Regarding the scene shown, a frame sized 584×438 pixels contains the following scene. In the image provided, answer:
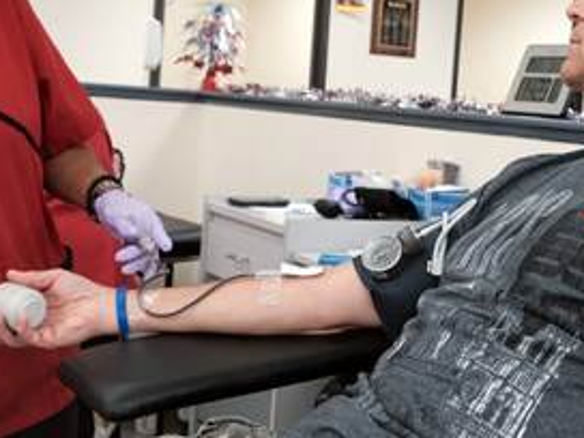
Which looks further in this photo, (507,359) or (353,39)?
(353,39)

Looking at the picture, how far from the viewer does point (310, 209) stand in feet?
8.75

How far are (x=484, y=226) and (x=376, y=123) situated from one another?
194 cm

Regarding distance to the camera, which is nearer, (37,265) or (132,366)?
(132,366)

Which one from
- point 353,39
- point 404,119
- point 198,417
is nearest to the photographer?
point 198,417

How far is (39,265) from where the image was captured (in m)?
1.48

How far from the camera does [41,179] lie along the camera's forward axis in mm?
1529

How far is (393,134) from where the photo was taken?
10.1 feet

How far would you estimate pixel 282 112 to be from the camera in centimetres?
384

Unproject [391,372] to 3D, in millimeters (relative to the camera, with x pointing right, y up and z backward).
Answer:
(112, -171, -1148)

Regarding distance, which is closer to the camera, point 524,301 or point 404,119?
point 524,301

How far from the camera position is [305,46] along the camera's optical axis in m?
7.21

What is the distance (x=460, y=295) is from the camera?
1.18m

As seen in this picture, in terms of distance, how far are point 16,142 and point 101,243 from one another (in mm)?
789

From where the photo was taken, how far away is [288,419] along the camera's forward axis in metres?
2.34

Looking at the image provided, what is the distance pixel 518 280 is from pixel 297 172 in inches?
104

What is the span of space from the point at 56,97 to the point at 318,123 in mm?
2089

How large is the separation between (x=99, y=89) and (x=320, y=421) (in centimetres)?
350

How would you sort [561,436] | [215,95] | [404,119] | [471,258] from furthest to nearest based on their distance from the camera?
[215,95] > [404,119] > [471,258] > [561,436]

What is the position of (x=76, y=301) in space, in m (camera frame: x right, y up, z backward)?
(-0.27, -0.10, -1.33)

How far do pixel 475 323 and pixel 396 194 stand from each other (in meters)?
1.41

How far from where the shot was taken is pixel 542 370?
1027 mm

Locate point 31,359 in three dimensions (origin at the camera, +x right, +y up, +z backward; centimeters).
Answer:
(-36, -19, -146)
